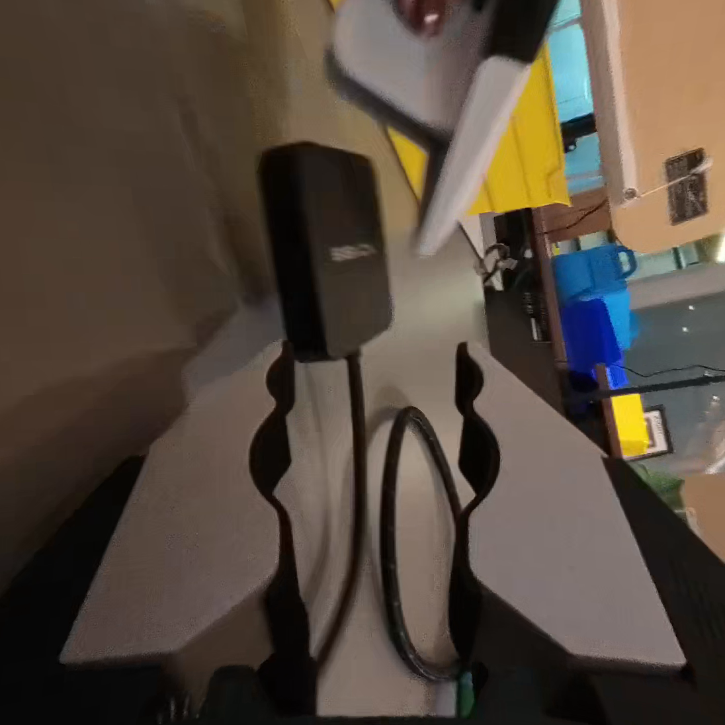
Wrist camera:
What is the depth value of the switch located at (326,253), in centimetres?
14.8

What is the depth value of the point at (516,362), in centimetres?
69.1

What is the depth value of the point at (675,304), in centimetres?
387.9

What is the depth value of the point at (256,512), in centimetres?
8.1

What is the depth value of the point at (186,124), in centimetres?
15.7

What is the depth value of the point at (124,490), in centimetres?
8.7

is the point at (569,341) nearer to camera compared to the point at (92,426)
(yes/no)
no

